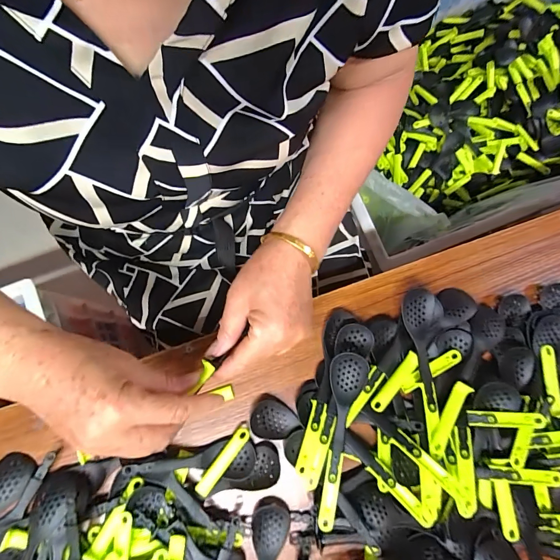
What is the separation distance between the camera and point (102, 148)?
214 mm

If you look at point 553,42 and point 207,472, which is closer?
point 207,472

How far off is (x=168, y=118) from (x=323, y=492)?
368 millimetres

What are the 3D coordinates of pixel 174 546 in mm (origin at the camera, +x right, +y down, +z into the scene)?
(-103, 261, 337)

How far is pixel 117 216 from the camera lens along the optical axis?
0.273 meters

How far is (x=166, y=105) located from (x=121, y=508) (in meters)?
0.374

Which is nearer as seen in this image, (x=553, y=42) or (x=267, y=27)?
(x=267, y=27)

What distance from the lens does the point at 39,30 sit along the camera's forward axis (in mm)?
168

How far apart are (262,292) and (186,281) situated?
21.6 cm

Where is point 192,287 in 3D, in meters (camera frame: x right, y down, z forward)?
(-0.123, 0.010, 0.479)

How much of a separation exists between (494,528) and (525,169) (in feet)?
2.493

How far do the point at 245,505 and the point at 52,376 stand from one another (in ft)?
0.850

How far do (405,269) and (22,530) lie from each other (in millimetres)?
501

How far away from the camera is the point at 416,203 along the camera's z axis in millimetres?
632

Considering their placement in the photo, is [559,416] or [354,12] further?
[559,416]

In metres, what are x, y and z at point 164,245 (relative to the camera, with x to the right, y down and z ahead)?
(-0.143, -0.043, 0.427)

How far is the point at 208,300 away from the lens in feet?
1.563

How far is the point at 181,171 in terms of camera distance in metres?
0.243

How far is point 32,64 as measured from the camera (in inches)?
6.99

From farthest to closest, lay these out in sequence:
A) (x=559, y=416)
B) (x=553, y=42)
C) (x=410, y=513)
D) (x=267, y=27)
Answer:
(x=553, y=42), (x=559, y=416), (x=410, y=513), (x=267, y=27)

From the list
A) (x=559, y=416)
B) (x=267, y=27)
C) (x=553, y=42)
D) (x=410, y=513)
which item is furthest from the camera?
(x=553, y=42)

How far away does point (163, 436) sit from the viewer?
0.888ft

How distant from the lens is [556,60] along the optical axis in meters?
0.776
